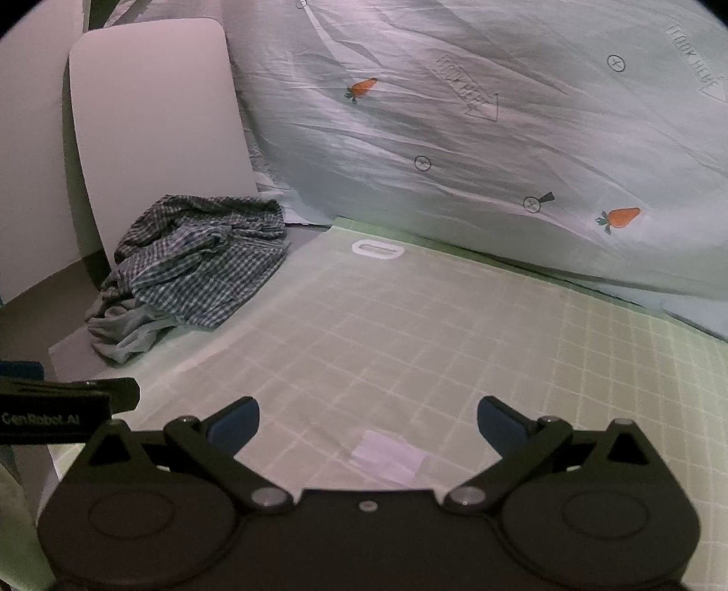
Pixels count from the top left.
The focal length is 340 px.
<question>How far back from the lens is the surface at 356,191?</question>
<answer>61.8 cm</answer>
<question>Depth difference? the surface at 98,251 vs. the surface at 335,364.</question>
<answer>16.1 cm</answer>
<question>is the surface at 537,326 closer than 20 cm to the camera
Write 1 for yes and 0 for no.</question>
<answer>0</answer>
<question>Find the depth of the surface at 494,280.</question>
<answer>50.9 cm</answer>
<question>Can you measure the surface at 98,251 to the surface at 487,254?</question>
<answer>77.3 cm</answer>
<question>the depth at the surface at 487,254?</question>
<answer>56.9 cm</answer>
<question>What distance is the surface at 561,259 from the camera at?</question>
<answer>46.6 cm</answer>
